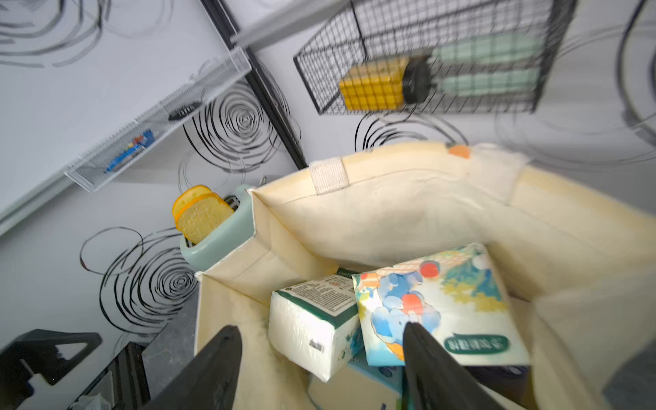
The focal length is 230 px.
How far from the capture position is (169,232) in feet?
2.146

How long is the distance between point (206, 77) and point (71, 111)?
10.86 inches

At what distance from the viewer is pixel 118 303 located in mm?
610

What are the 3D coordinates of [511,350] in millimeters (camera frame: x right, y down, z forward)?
(145, 104, 175)

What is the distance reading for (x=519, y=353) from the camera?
0.172 metres

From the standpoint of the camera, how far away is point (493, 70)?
198 millimetres

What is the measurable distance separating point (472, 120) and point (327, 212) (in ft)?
1.089

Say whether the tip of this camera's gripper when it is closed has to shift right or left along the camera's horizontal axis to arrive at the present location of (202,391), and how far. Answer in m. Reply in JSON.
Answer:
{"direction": "left", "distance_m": 0.035}

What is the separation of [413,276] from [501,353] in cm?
8.3

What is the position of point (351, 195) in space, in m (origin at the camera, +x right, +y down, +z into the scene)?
(0.037, -0.010, 0.277)

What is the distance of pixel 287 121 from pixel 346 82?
1.779ft

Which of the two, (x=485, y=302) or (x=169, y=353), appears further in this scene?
(x=169, y=353)

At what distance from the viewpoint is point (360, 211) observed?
0.289 metres

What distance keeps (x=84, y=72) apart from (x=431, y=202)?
0.699 meters

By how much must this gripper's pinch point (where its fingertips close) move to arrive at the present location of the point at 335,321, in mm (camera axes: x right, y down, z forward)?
(13, 53, 122)

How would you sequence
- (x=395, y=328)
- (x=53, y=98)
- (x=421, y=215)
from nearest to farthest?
(x=395, y=328), (x=421, y=215), (x=53, y=98)

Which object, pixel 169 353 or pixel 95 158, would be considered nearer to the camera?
pixel 95 158

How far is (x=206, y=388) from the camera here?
6.9 cm

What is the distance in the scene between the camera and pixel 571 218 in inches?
5.82

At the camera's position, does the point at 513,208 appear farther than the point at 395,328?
No

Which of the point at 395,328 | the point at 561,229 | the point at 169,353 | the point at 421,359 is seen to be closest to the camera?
the point at 421,359

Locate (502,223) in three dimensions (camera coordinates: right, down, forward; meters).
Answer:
(0.158, 0.016, 0.199)

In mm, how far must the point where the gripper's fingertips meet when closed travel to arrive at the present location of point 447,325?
161

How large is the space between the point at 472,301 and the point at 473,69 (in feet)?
0.643

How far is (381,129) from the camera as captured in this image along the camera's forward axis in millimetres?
574

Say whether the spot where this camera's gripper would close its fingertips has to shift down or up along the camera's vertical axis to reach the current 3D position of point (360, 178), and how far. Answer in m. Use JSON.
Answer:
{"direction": "up", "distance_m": 0.078}

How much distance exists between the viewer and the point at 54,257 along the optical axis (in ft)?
1.665
